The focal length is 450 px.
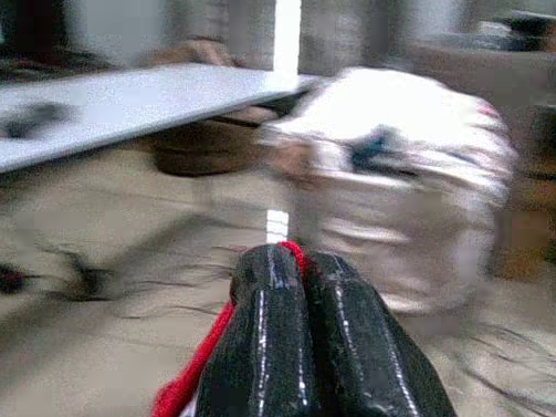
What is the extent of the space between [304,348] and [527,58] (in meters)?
1.050

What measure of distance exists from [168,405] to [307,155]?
59.7 centimetres

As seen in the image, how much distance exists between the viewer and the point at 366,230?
691 mm

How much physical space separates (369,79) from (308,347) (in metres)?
0.789

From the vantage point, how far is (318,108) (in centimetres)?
75.3

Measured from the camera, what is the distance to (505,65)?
945 mm

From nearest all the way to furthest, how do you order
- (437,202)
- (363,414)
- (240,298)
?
(363,414), (240,298), (437,202)

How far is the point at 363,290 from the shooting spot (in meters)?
0.077

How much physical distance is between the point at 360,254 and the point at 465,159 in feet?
0.680

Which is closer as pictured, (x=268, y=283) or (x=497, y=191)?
(x=268, y=283)

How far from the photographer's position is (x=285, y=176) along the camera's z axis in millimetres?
745

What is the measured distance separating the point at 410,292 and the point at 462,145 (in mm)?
237

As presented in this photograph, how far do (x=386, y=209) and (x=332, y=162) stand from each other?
0.108 m

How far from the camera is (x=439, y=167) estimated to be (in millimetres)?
655

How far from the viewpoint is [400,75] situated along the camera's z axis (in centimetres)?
79.1

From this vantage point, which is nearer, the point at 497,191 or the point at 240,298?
the point at 240,298

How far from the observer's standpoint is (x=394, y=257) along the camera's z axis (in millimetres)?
695

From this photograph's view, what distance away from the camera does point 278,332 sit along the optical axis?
6.4 centimetres

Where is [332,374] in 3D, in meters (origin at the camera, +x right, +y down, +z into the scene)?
(0.008, 0.024, 0.063)

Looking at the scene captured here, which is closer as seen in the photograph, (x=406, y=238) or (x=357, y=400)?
(x=357, y=400)

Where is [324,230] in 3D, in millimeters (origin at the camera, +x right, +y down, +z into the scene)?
(74, 36, 733)

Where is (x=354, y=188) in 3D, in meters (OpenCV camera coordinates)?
(0.112, -0.030, 0.673)

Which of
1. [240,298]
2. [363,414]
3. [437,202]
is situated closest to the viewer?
[363,414]
